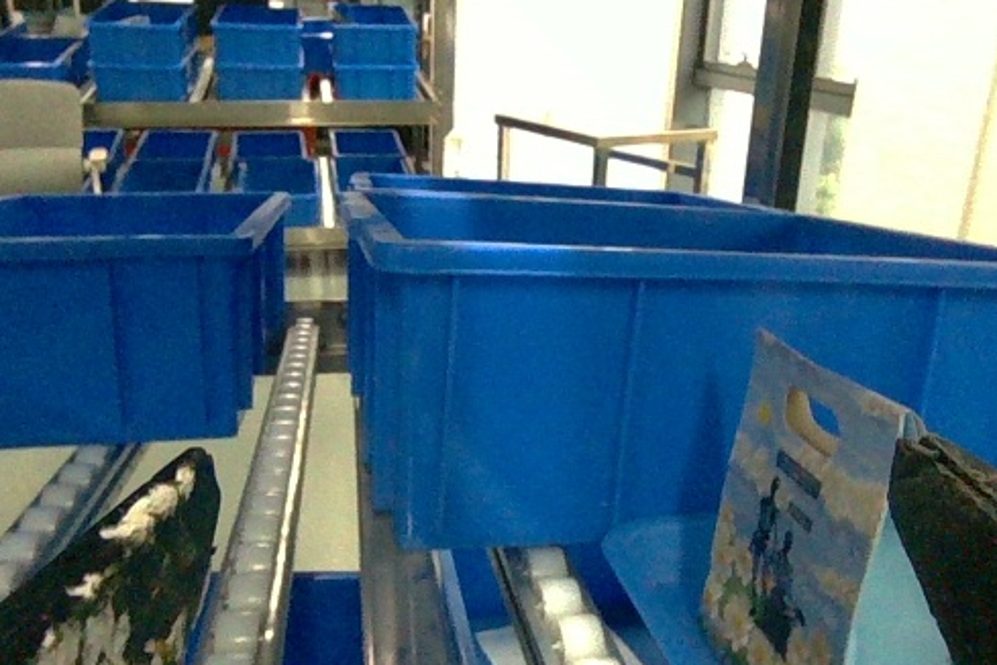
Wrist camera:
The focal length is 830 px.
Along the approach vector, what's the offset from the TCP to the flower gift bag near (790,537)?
15.9 centimetres
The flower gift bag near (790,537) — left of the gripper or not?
nope
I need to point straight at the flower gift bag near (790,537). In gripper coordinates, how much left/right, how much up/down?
right by 11.4 centimetres and down by 18.9 centimetres
